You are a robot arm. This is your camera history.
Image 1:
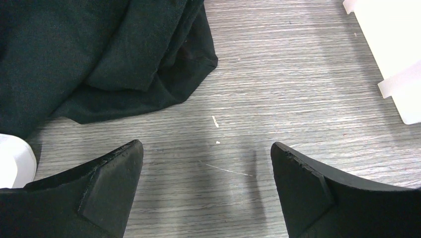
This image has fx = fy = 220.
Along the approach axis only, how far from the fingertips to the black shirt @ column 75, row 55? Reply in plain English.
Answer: Along the gripper's pointing direction, the black shirt @ column 75, row 55 lies ahead of the fingertips by 1.5 inches.
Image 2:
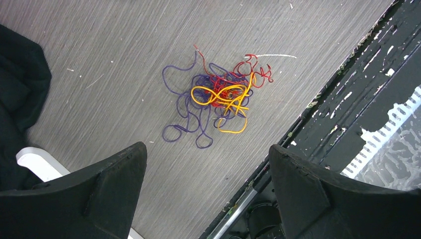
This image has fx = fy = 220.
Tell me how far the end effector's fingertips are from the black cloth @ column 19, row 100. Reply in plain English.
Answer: The black cloth @ column 19, row 100 sits 12.5 inches from the gripper's fingertips.
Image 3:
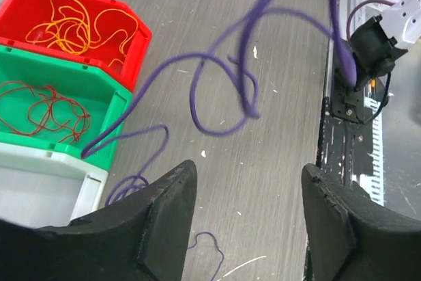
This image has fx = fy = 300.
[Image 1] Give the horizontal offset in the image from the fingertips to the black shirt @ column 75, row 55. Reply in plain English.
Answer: The left/right gap between the gripper fingers and the black shirt @ column 75, row 55 measures 3.3 inches left.
